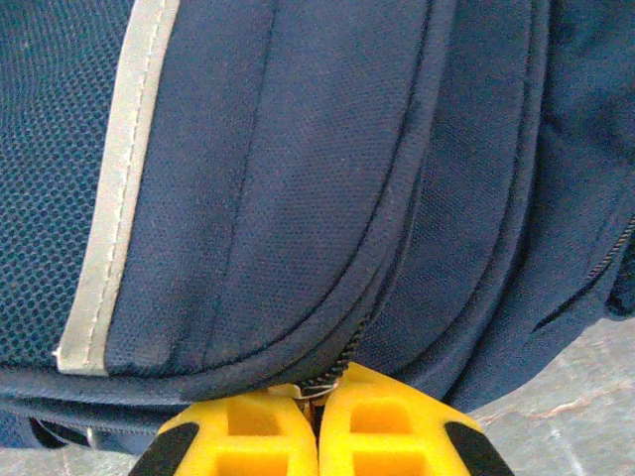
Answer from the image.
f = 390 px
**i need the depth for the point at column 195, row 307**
2.7 inches

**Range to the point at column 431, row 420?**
2.5 inches

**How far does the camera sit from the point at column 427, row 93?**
3.0 inches

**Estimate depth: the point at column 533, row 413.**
6.6 inches

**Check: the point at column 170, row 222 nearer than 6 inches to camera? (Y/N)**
Y

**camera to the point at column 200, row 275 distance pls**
2.7 inches

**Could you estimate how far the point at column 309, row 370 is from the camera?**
2.8 inches

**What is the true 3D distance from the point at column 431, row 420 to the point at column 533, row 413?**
5.3 inches

